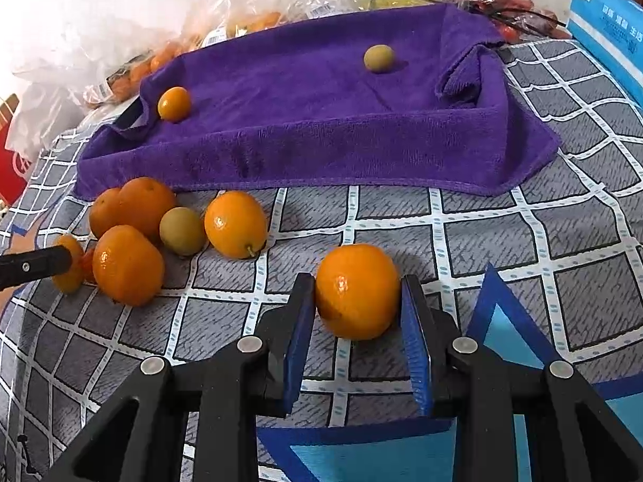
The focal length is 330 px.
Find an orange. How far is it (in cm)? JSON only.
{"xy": [358, 283], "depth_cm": 10.3}
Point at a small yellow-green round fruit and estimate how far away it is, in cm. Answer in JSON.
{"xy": [182, 228], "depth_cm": 15.5}
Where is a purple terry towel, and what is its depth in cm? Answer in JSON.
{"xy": [287, 104], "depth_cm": 24.5}
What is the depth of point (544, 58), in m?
0.231
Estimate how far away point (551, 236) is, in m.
0.119
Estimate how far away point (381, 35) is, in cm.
29.2
